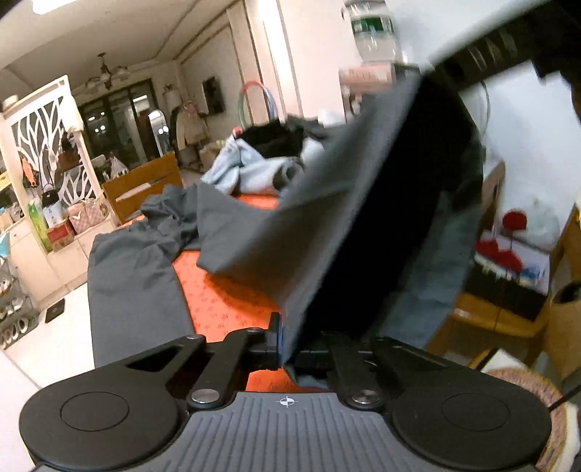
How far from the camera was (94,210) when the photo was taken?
2144mm

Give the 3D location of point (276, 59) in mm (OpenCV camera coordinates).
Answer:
(-122, -2343, 2678)

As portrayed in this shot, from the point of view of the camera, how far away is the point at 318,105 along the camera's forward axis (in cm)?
149.4

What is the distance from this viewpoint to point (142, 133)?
470.9 centimetres

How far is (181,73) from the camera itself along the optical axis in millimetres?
4623

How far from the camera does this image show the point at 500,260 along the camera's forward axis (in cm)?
66.7

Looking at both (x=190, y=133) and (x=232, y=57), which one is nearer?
(x=232, y=57)

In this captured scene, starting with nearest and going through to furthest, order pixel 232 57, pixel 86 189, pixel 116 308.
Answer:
pixel 116 308, pixel 86 189, pixel 232 57

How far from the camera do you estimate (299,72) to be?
145.4 centimetres

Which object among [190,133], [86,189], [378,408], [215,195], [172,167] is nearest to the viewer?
[378,408]

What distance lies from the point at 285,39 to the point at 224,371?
1.912m

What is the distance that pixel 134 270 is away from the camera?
20.34 inches

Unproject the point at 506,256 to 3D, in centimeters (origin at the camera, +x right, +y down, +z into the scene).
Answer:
(71.9, 1.3, 67.3)

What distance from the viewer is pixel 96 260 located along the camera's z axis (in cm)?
59.4

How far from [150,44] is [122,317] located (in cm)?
536.4

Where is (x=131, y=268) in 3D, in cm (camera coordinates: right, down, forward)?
(-34.0, 3.3, 52.7)

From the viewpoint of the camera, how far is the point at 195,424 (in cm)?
4.9

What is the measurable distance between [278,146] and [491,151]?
870mm

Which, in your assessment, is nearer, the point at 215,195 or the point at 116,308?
the point at 116,308

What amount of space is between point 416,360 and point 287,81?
3.547 metres

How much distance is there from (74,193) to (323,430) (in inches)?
125.18

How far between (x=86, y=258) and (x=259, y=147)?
237.6 centimetres

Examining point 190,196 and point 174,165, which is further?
point 174,165
